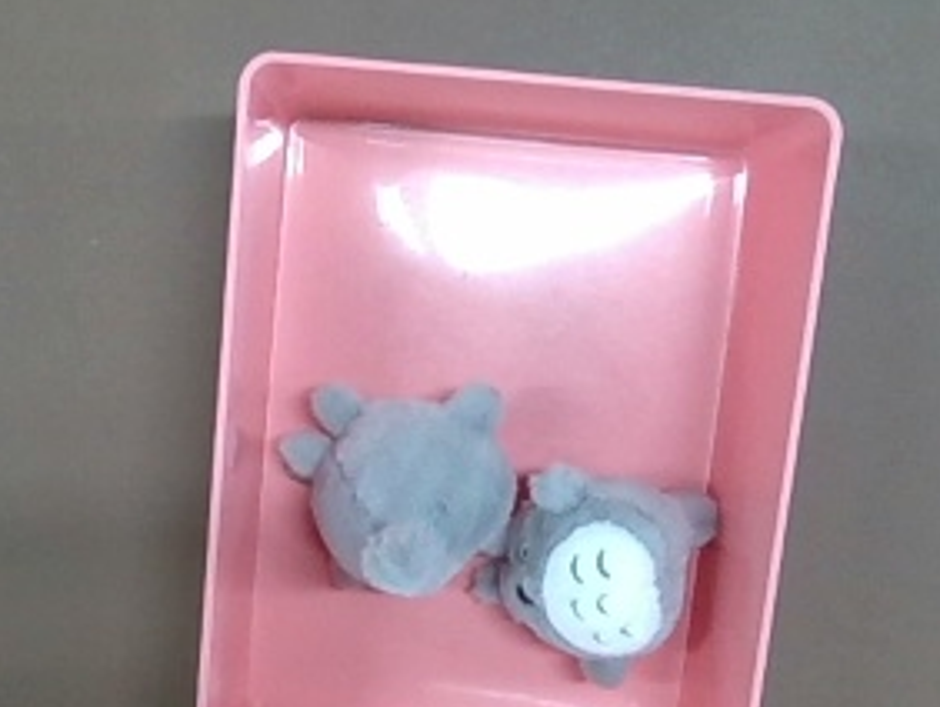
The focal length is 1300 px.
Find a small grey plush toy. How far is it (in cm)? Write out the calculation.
Position in the image: (411, 478)
Opposite edges: (312, 493), (515, 488)
Span in pixels = sqrt((515 - 312)**2 + (493 - 488)**2) = 203 px
Real span ~ 9.3 cm
Depth = focal length * real span / span in pixels = 1300 * 9.3 / 203 = 59.6 cm
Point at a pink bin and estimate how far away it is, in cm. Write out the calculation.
Position in the image: (598, 251)
Opposite edges: (219, 430), (791, 479)
Span in pixels = sqrt((791 - 219)**2 + (479 - 430)**2) = 574 px
Real span ~ 24.6 cm
Depth = focal length * real span / span in pixels = 1300 * 24.6 / 574 = 55.7 cm
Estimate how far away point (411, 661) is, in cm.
65.7
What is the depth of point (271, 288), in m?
0.615
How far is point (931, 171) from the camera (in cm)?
59.9
